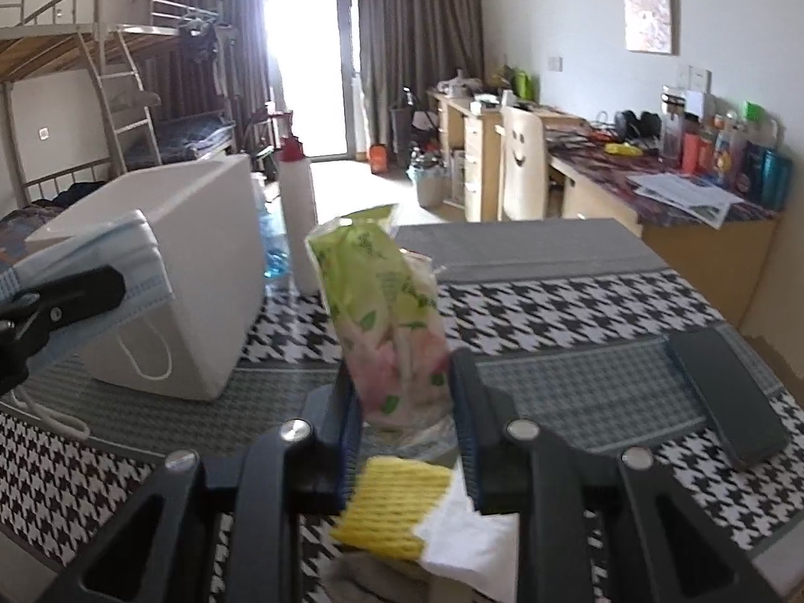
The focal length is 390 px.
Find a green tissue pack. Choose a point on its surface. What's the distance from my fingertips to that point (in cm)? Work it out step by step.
Where the fingertips would meet: at (410, 367), depth ≈ 12.9 cm
Green tissue pack: at (388, 309), depth ≈ 11.3 cm
Ahead = object depth - fingertip depth = 11.3 - 12.9 = -1.6 cm
Right of the fingertips ≈ -0.7 cm
Down from the fingertips ≈ -2.2 cm
Distance = √(ahead² + right² + down²) = √((-1.6)² + (-0.7)² + (-2.2)²) = 2.8 cm
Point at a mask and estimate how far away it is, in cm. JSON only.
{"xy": [131, 247], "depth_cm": 13.8}
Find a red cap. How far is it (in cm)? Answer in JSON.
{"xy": [291, 148], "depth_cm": 37.1}
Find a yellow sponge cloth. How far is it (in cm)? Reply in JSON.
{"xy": [394, 505], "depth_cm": 18.2}
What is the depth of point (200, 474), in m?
0.062
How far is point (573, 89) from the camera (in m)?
1.830
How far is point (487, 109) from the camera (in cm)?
178.4
